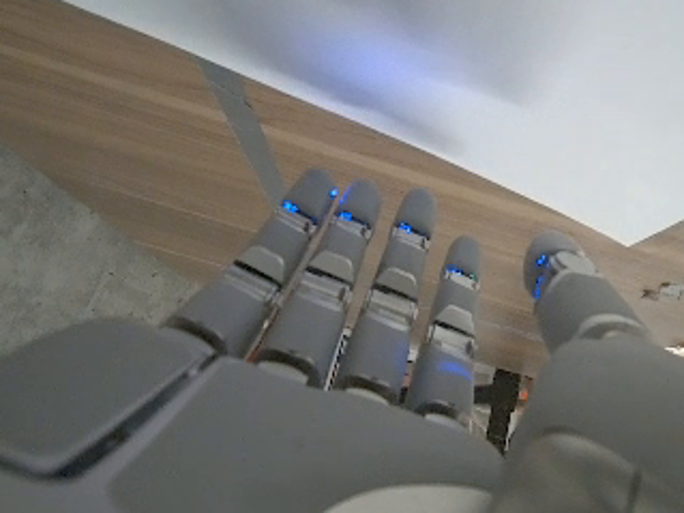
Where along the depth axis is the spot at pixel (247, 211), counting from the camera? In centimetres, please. approximately 39.3cm
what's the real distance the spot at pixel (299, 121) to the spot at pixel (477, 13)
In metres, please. approximately 0.116m
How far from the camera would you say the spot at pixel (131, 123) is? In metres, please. approximately 0.316m
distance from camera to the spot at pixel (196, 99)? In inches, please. approximately 10.3in
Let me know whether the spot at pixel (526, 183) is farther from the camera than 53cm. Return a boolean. false
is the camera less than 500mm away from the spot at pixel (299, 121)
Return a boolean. true
